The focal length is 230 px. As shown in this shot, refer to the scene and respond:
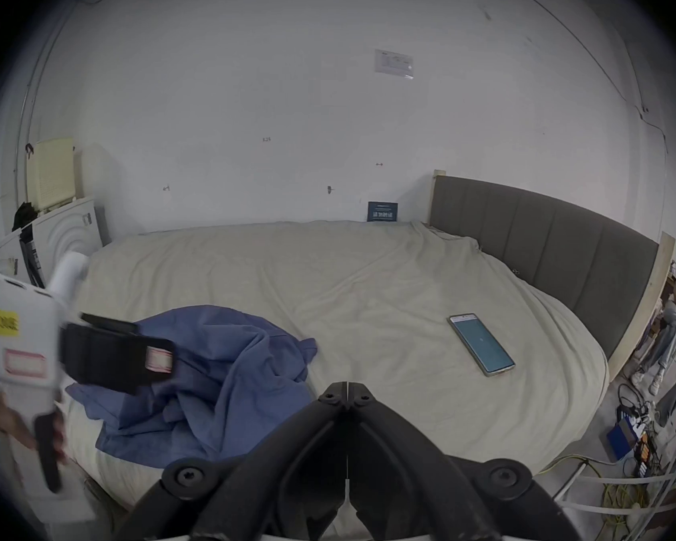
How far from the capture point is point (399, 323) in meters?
0.426

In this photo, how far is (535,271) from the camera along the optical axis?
49.6 centimetres

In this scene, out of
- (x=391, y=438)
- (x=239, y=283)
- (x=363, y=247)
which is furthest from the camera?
(x=363, y=247)

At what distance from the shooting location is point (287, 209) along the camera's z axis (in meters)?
1.211

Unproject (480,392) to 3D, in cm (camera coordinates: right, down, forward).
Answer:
(22.4, 19.1, 27.7)

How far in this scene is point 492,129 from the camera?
1079mm

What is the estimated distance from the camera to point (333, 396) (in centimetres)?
9.1

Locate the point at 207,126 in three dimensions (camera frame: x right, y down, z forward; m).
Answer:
(-0.715, -0.797, 0.963)

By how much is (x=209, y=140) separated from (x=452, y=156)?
4.599 ft

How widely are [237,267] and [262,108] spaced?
92.3 centimetres

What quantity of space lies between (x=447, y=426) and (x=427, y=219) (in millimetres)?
1232

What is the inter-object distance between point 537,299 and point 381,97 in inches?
47.57

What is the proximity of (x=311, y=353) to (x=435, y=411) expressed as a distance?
21.4cm

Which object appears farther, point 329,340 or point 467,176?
point 467,176

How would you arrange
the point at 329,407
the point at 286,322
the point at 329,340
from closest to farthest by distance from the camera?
the point at 329,407, the point at 329,340, the point at 286,322

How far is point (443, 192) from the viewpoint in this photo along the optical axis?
105.4 cm

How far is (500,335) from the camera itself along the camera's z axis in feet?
1.257

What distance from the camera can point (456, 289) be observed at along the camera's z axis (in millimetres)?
538

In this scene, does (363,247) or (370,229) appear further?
(370,229)

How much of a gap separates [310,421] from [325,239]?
85.0 cm

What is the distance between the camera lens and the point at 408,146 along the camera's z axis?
113.3cm

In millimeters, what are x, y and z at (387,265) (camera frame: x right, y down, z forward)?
(147, -16, 661)

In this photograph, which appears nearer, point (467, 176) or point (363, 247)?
point (363, 247)
